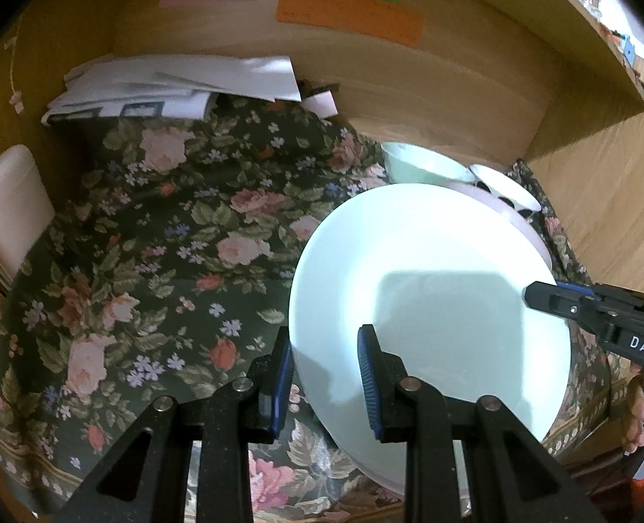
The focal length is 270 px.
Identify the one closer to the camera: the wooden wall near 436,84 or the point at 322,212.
The point at 322,212

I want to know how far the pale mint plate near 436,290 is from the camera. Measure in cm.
14.8cm

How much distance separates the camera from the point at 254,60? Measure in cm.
24.4cm

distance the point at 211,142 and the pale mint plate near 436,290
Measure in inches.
10.1in

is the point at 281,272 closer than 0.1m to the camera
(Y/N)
N

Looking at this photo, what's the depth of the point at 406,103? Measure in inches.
14.3in

